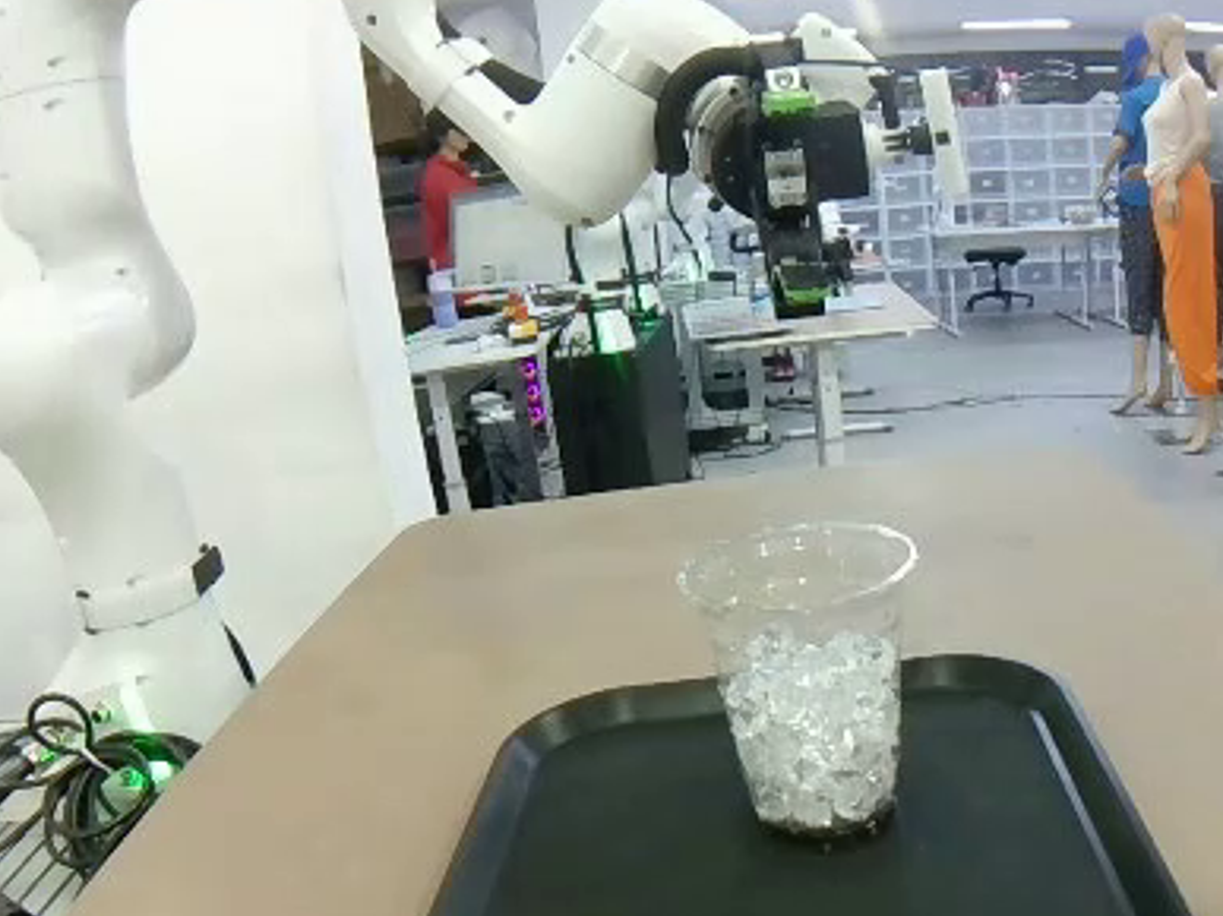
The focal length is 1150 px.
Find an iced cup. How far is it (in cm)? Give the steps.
Pixel: (797, 671)
Opposite edges: (797, 525), (797, 835)
Apparent span = 835 − 525 = 310 px
Actual span ≈ 11.4 cm
Depth = focal length × actual span / apparent span = 1150 × 11.4 / 310 = 42.3 cm
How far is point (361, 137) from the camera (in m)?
1.824
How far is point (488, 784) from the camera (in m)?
0.476
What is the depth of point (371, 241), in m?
1.907
